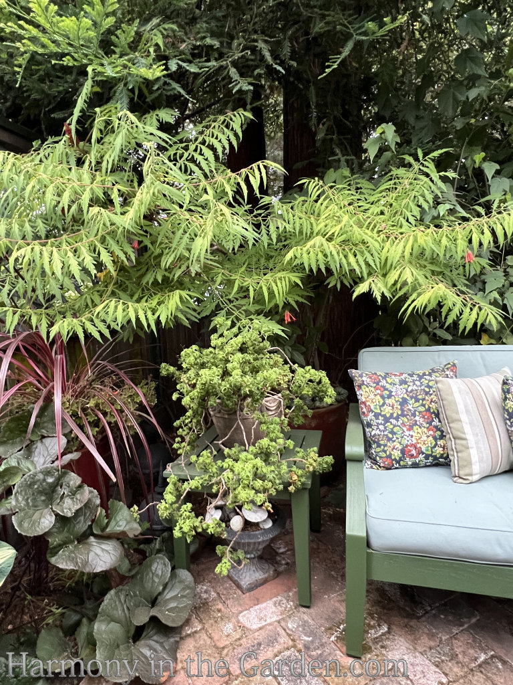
1. Which lies at a shorter distance from the camera: the terracotta pot at pixel (330, 435) or the sofa leg at pixel (355, 594)?
Options: the terracotta pot | the sofa leg
the sofa leg
2. need width of the green wooden side table
Options: 31 cm | 97 cm | 55 cm | 18 cm
55 cm
3. What's the physical length of the cast iron urn planter?
Options: 63 cm | 34 cm
34 cm
4. the sofa leg at pixel (355, 594), width
Options: 3 cm | 1 cm | 6 cm | 12 cm
6 cm
5. Check whether the cast iron urn planter measures more than 17 cm from side to side.
Options: No | Yes
Yes
